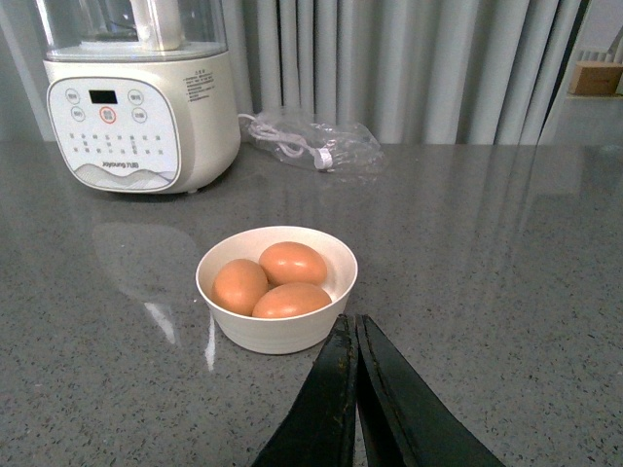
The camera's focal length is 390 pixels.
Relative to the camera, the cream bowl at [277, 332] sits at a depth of 24.8 centimeters.
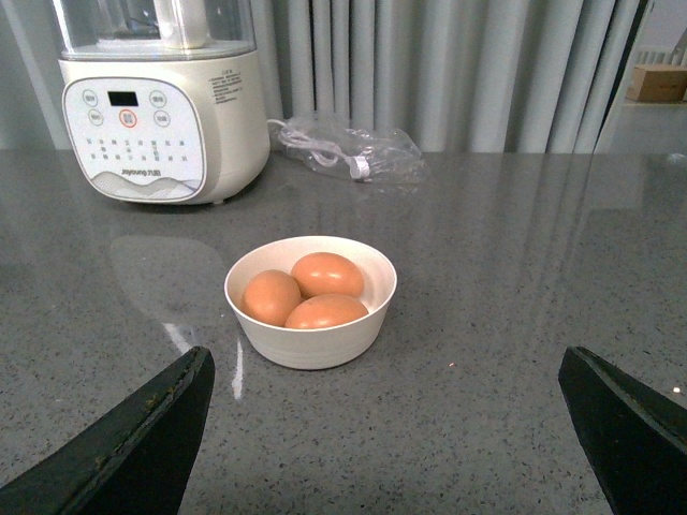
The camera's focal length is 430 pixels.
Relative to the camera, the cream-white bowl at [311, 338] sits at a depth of 25.5 centimeters.
